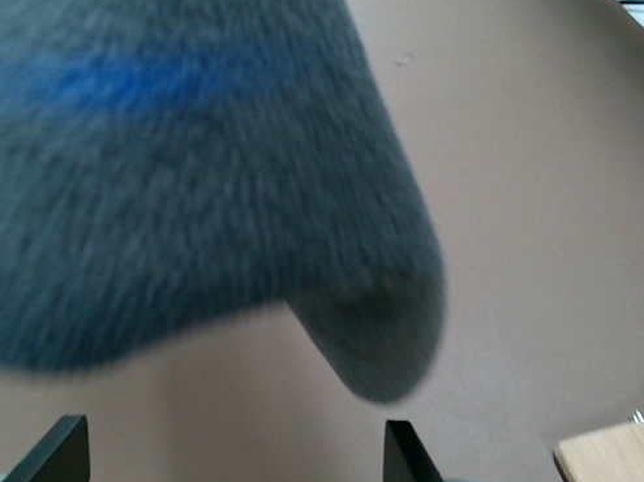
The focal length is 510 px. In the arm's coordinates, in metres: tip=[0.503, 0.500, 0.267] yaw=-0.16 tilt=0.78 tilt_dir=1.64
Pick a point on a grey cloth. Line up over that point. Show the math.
Grey cloth: pixel (124, 143)
Spot straight below the gripper: (241, 430)
Gap right in the picture ~ 0.001 m
Gap up in the picture ~ 0.034 m
Picture right, in the arm's axes = (cos(yaw), sin(yaw)) = (cos(-0.16), sin(-0.16)) = (0.987, -0.159)
Picture up, in the arm's axes = (-sin(yaw), cos(yaw)) = (0.159, 0.987)
Move = gap right * picture right + gap up * picture up = 0.001 * (0.987, -0.159) + 0.034 * (0.159, 0.987) = (0.006, 0.033) m
Target = tip + move = (0.503, 0.500) + (0.006, 0.033) = (0.509, 0.533) m
Length of the move = sqrt(0.006**2 + 0.033**2) = 0.034 m
Already lined up (within 0.02 m)? 0.034 >= 0.02, so no
